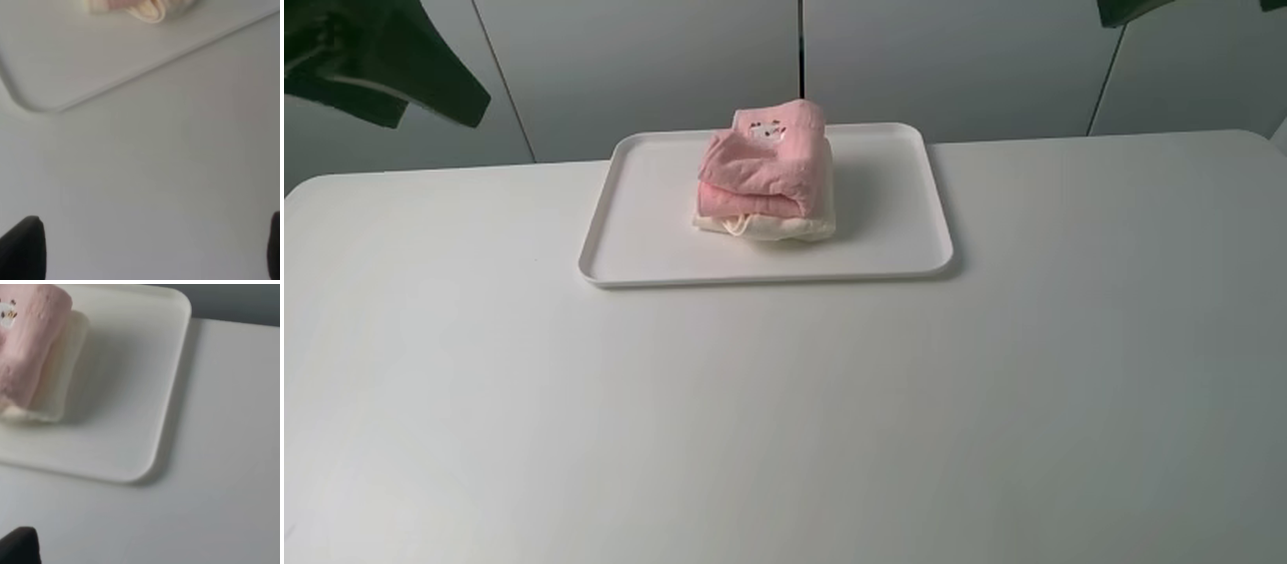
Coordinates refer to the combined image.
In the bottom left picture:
- forward fingertip travel left to the tray at pixel (166, 398): 35 cm
- the tray at pixel (166, 398) horizontal side vs hand: left
